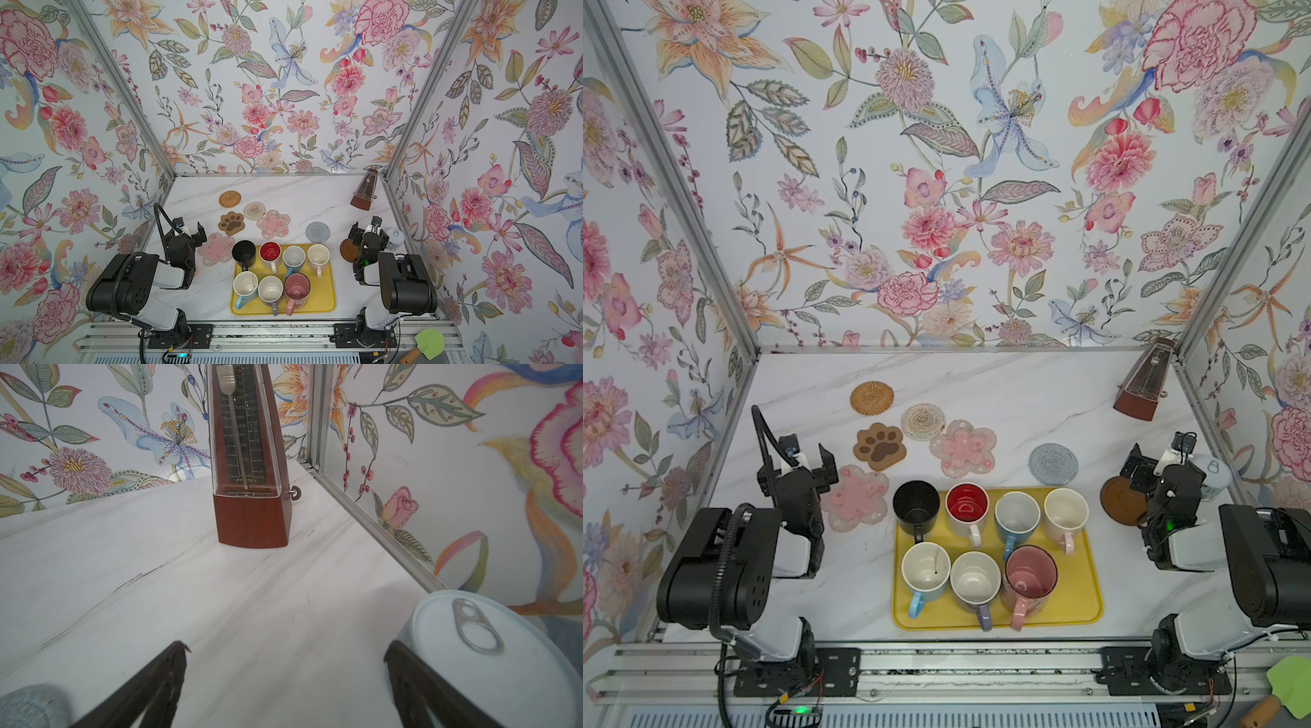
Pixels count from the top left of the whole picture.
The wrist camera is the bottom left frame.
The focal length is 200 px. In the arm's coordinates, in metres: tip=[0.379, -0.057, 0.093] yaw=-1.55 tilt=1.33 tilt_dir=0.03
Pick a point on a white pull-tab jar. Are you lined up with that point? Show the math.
White pull-tab jar: at (492, 663)
Where the gripper would land, going straight down: (286, 703)
Gap right in the picture ≈ 0.112 m
Gap up in the picture ≈ 0.001 m
Picture right, in the arm's axes = (cos(yaw), sin(yaw)) = (cos(-1.55), sin(-1.55)) = (0.021, -1.000)
Picture up, in the arm's axes = (-sin(yaw), cos(yaw)) = (1.000, 0.021)
Move = gap right × picture right + gap up × picture up = 0.112 × (0.021, -1.000) + 0.001 × (1.000, 0.021) = (0.003, -0.112) m
New position = tip + move = (0.379, -0.057) + (0.003, -0.112) = (0.382, -0.169) m
Distance to move = √(0.003² + (-0.112)²) = 0.112 m
Lined up (within 0.02 m)? 0.112 ≥ 0.02, so no
